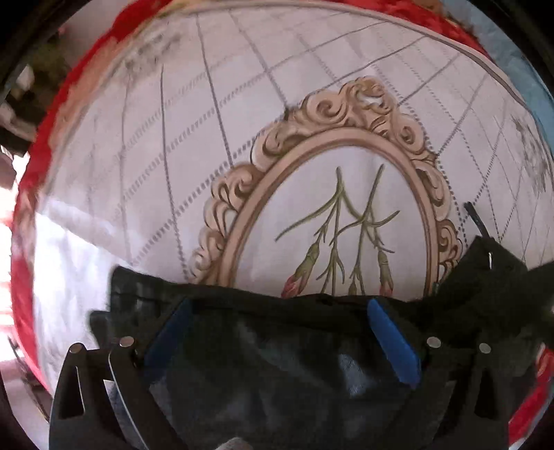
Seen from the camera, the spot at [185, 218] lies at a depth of 14 centimeters.
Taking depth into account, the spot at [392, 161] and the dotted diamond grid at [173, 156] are 17 centimeters apart.
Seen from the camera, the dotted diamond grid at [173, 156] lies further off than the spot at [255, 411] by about 5 centimeters.
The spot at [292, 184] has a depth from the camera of 14 centimeters.
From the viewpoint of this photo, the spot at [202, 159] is 14 centimeters away.
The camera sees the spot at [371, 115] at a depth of 14 centimeters.
